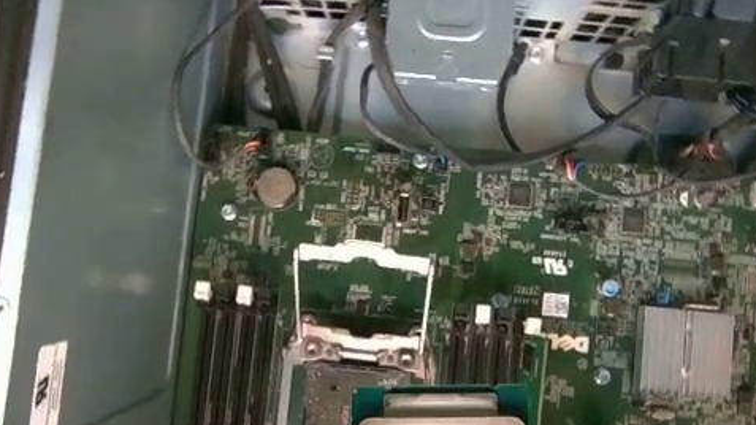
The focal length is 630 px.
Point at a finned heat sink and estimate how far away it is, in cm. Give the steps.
Position in the image: (683, 354)
Opposite edges: (636, 352), (733, 356)
Size in pixels = √((733 − 636)² + (356 − 352)²) = 97 px
Actual size ≈ 4.7 cm
Depth = focal length × actual size ÷ size in pixels = 630 × 4.7 ÷ 97 = 30.5 cm
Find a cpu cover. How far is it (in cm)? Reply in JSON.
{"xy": [363, 346], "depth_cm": 30.5}
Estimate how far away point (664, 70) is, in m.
0.246
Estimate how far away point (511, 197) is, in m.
0.318
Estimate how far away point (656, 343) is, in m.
0.301
